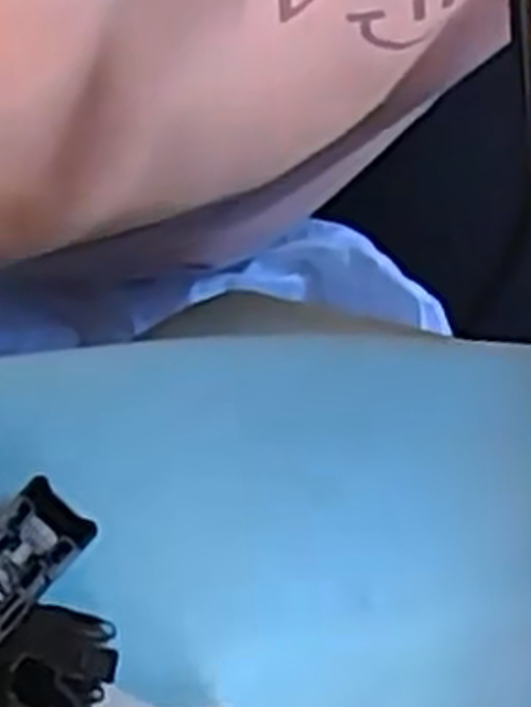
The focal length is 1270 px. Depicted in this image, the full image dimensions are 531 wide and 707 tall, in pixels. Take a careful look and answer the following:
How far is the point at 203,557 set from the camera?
32.3 cm

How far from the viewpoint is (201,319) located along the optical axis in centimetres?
40.2

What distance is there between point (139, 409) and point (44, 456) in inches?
1.06

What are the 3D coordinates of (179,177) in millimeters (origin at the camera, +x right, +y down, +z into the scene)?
(-22, -46, 329)

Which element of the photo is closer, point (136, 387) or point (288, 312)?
point (136, 387)

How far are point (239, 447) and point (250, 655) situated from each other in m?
0.051

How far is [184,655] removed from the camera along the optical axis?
1.050 feet

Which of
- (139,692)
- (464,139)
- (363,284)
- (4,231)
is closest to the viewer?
(139,692)

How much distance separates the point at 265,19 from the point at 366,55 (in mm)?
39

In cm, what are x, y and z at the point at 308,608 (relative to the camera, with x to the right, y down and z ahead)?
(1.0, 6.3, 32.6)

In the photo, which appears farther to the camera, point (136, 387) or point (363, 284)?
point (363, 284)

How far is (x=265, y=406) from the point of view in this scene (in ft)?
1.087

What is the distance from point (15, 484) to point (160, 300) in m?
0.244

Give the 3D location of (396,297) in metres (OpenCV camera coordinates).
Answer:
(0.056, -0.025, 0.559)

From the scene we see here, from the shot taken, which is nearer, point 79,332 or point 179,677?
point 179,677

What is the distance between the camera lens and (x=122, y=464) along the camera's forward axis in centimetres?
32.3

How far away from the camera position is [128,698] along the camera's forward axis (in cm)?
31.5

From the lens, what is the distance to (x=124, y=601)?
1.045 feet

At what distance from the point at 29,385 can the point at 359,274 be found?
262mm

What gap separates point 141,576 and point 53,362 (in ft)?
0.190

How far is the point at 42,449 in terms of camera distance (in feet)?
1.053

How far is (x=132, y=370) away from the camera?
329 mm

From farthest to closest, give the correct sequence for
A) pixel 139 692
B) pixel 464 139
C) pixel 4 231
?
pixel 464 139, pixel 4 231, pixel 139 692
